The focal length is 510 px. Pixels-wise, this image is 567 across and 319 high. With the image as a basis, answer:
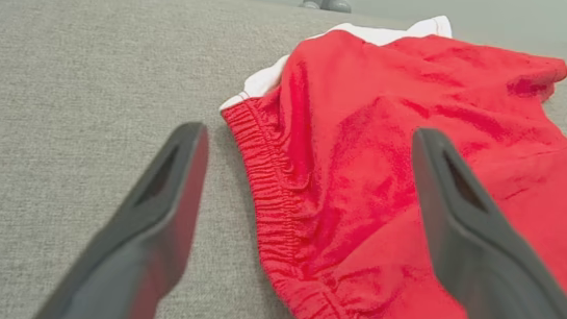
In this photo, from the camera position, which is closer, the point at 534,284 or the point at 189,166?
the point at 534,284

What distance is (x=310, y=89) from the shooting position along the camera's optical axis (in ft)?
0.906

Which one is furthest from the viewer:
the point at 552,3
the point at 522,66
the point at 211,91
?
the point at 552,3

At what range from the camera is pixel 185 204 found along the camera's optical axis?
0.087 m

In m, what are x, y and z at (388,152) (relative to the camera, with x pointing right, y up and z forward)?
(0.056, 0.004, 0.272)

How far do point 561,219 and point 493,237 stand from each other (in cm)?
23.9

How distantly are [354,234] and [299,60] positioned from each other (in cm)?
11.8

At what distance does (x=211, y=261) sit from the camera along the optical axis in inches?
8.79

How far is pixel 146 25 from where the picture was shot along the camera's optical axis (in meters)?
0.356

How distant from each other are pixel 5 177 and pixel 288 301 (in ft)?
0.457

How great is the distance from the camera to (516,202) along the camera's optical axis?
0.900ft

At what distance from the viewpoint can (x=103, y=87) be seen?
0.290 meters

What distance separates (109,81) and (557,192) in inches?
10.53

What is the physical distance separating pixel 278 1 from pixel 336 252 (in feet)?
1.936

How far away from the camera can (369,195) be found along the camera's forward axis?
0.250 meters

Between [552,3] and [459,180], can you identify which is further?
[552,3]

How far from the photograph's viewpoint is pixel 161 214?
0.079 metres

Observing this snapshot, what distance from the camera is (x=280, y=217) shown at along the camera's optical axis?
230 mm

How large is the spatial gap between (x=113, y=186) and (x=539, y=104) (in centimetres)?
29.1

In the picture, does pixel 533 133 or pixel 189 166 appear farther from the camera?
pixel 533 133

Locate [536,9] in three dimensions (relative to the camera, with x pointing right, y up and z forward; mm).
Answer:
(439, 259, 851)

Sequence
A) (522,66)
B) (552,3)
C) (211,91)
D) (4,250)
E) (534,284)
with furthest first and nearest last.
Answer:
1. (552,3)
2. (522,66)
3. (211,91)
4. (4,250)
5. (534,284)

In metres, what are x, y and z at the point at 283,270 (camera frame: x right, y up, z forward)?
(0.000, -0.046, 0.215)
